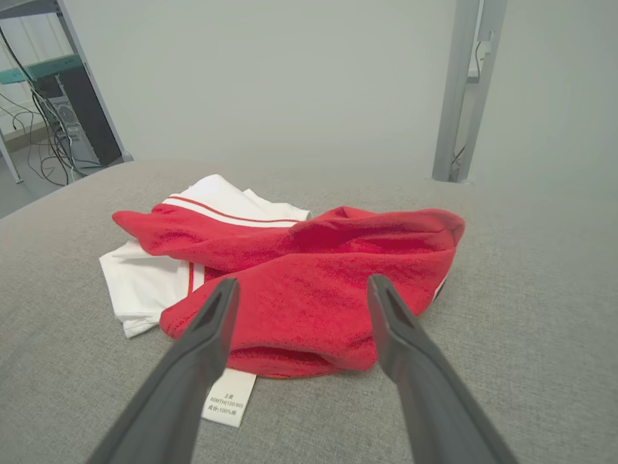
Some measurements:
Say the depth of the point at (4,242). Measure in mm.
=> 376 mm
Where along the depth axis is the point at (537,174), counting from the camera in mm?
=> 613 mm
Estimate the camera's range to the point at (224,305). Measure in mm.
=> 91 mm
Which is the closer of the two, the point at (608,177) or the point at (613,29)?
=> the point at (613,29)
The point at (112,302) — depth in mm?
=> 249 mm
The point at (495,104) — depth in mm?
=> 586 mm
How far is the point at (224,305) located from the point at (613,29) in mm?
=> 679 mm
